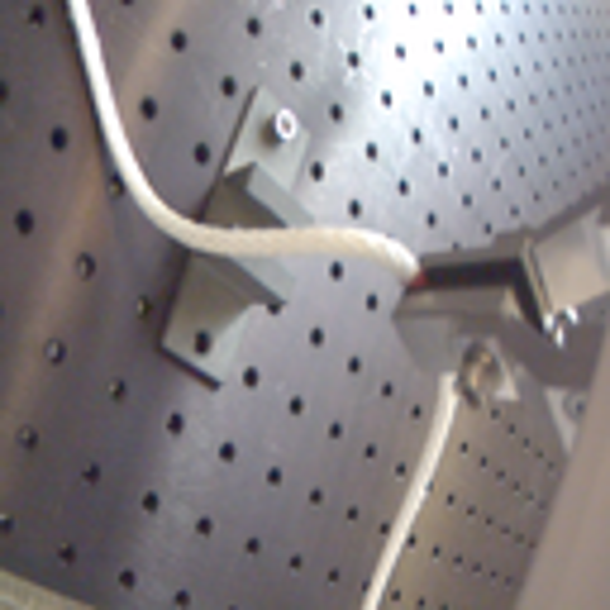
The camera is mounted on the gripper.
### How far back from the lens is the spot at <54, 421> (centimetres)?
15.5 centimetres

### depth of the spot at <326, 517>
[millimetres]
226 millimetres

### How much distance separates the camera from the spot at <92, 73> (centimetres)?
15.5 centimetres

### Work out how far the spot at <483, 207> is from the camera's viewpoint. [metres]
0.296 metres

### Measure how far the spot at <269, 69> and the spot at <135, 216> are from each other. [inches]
3.0 inches

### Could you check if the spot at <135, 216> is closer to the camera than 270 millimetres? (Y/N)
Y

